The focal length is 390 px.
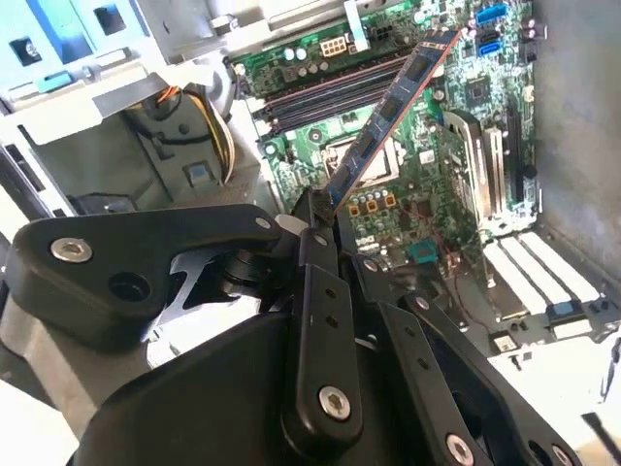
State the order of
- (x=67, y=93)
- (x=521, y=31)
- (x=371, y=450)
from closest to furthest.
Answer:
(x=371, y=450)
(x=67, y=93)
(x=521, y=31)

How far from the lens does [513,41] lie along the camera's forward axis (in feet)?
1.04

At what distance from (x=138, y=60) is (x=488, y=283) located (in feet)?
1.08

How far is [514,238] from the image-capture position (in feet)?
1.33

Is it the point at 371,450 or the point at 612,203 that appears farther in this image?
the point at 612,203

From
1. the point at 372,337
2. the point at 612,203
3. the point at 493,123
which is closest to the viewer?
the point at 372,337

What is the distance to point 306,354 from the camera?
0.07 m

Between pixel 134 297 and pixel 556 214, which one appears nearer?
pixel 134 297

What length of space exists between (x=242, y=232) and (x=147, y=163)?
305 mm

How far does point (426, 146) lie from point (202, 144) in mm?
211

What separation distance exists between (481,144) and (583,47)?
9.0 cm

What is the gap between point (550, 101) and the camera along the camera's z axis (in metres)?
0.32

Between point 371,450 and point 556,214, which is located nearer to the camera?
point 371,450

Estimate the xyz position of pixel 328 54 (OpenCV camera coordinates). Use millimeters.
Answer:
(15, -143, 308)

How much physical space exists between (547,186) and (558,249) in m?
0.06

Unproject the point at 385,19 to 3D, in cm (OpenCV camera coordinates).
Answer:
(6.2, -17.1, 30.7)

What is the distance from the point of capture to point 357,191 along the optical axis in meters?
0.38

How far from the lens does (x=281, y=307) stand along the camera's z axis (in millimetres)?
99

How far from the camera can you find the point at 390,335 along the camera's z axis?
0.281 feet

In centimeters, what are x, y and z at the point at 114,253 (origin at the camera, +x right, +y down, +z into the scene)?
(-3.7, 0.4, 7.3)

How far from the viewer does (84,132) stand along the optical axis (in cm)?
26.4

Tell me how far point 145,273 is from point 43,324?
1.8cm

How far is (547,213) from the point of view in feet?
1.26
